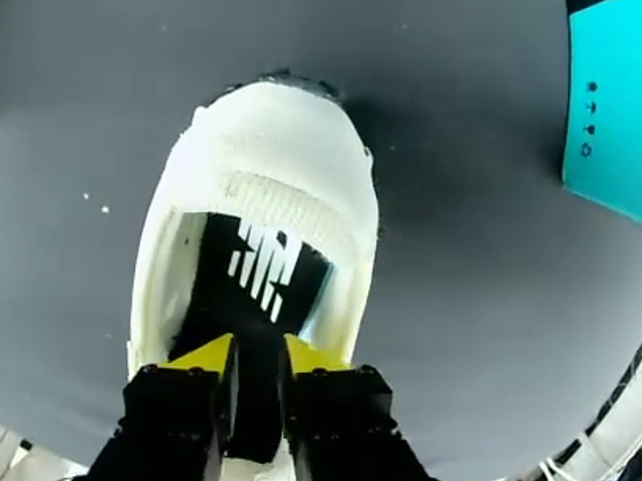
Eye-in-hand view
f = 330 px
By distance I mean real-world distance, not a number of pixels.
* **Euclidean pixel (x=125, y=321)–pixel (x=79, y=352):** 6 centimetres
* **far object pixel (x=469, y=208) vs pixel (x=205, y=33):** pixel (x=469, y=208)
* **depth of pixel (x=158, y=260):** 10 centimetres
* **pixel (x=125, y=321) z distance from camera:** 19 centimetres
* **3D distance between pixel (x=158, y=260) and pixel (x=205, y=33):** 12 centimetres
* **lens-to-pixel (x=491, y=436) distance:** 29 centimetres
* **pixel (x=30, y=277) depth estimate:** 17 centimetres
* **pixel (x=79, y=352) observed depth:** 19 centimetres
